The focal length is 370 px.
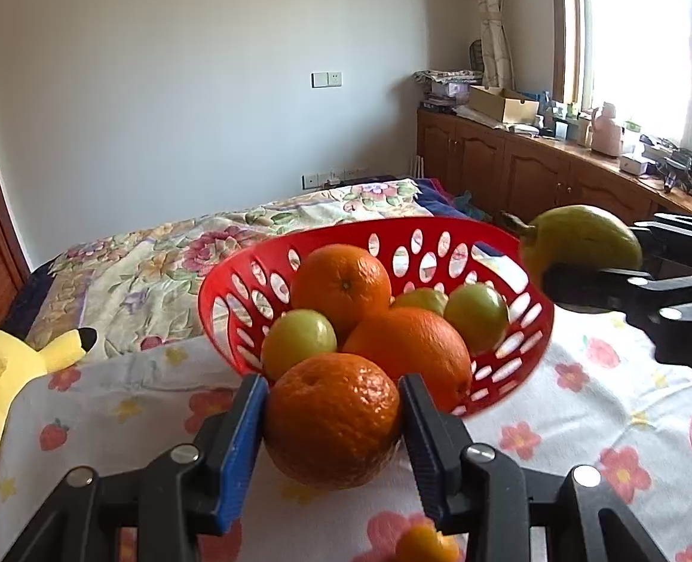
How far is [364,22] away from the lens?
1.672 metres

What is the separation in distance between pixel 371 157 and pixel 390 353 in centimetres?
208.9

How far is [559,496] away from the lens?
0.205ft

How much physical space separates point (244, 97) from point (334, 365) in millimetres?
1940

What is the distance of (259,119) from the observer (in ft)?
5.857

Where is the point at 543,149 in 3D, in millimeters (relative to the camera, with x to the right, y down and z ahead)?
(826, -551, 1308)

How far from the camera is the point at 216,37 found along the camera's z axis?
1466 mm

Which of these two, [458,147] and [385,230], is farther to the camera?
[458,147]

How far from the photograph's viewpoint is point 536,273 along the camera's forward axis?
0.161m

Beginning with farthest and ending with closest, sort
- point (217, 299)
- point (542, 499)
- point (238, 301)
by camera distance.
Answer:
point (238, 301) → point (217, 299) → point (542, 499)

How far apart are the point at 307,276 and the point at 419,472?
0.191 meters

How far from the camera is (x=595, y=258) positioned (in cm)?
14.1

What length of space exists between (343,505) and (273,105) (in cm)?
194.2

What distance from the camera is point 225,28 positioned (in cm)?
145.5

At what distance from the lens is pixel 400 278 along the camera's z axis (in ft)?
1.137

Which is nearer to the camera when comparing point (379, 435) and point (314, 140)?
point (379, 435)

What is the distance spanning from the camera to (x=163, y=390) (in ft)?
0.922

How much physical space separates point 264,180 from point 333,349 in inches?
74.71

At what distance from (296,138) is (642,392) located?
1969 mm

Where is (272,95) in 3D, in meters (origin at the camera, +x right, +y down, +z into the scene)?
(-0.380, -0.985, 1.744)

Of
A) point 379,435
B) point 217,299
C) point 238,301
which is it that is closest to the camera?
point 379,435

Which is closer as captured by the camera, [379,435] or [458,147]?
[379,435]

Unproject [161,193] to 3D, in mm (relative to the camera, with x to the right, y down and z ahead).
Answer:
(-1002, -480, 1783)
